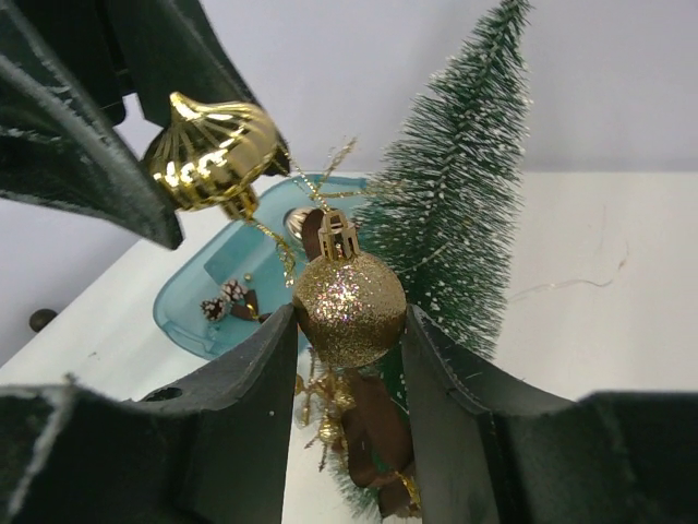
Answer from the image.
[request] If someone behind the camera can't find the ribbed gold ornament near column 214, row 150, should I say check to the left or right of the glittery gold ball ornament near column 350, row 302?
[reply] Left
[request] If the ribbed gold ornament near column 214, row 150 and the glittery gold ball ornament near column 350, row 302 swapped places, on which side of the ribbed gold ornament near column 214, row 150 would the glittery gold ball ornament near column 350, row 302 then be in the image, left or right?
[reply] Left
